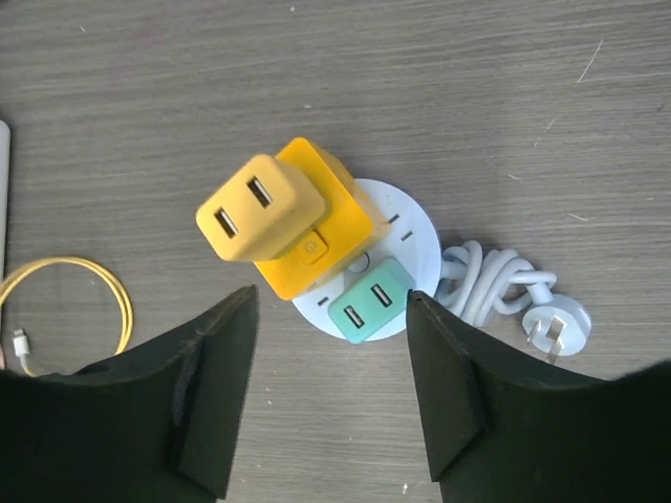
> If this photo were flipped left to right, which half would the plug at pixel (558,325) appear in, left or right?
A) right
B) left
B
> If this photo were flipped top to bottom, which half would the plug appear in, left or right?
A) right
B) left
A
